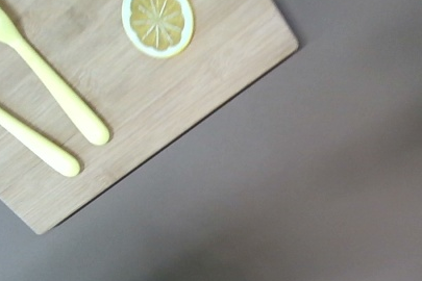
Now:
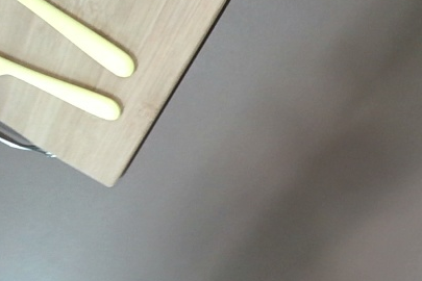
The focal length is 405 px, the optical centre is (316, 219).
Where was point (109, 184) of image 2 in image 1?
[39, 232]
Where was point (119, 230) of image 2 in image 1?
[29, 278]
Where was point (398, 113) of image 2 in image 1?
[330, 241]
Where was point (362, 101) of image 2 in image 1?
[302, 223]
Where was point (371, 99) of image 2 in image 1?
[310, 223]
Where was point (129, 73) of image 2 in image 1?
[101, 143]
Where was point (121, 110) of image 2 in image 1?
[80, 170]
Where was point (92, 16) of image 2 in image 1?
[86, 88]
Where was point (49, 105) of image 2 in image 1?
[9, 146]
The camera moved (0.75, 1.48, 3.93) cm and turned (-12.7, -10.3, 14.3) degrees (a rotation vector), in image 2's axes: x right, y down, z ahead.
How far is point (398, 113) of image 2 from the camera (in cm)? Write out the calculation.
Match in image 1: (330, 241)
Lens distortion: small
With the camera's turn undone = (330, 241) rotated by (12.7, 10.3, -14.3) degrees = (398, 137)
Parallax in y = 137 − 113 = 24 px
Pixels from centre = 137 − 219 = -82 px
Depth = (focal length × move down − pixels from centre × move ahead) / parallax = (405 × 1.48 − (-82) × 3.93) / 24 = (599.4 − (-322.26)) / 24 = 921.66 / 24 = 38.4 cm
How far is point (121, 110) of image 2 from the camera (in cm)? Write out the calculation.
Match in image 1: (80, 170)
Lens distortion: small
With the camera's turn undone = (80, 170) rotated by (12.7, 10.3, -14.3) degrees = (147, 134)
Parallax in x = 147 − 121 = 26 px
Pixels from centre = 147 − 316 = -169 px
Depth = (focal length × move right − pixels from centre × move ahead) / parallax = (405 × 0.75 − (-169) × 3.93) / 26 = (303.75 − (-664.17)) / 26 = 967.92 / 26 = 37.2 cm
